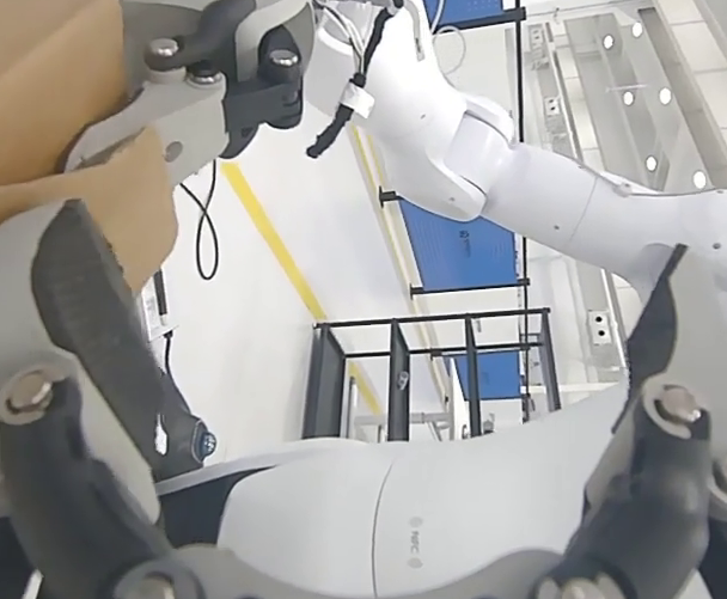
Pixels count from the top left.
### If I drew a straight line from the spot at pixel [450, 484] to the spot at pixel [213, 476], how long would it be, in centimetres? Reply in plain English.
The distance of the spot at pixel [450, 484] from the spot at pixel [213, 476] is about 33.3 cm.

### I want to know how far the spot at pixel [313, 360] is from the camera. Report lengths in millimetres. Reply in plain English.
The spot at pixel [313, 360] has a depth from the camera of 2802 mm.

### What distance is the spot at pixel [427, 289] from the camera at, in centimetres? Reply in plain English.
Seen from the camera, the spot at pixel [427, 289] lies at a depth of 454.7 cm.

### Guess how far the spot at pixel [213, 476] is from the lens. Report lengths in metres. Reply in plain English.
The depth of the spot at pixel [213, 476] is 0.715 m.

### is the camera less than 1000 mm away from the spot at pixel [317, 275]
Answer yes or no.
no

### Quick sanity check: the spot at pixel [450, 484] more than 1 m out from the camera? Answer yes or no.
no

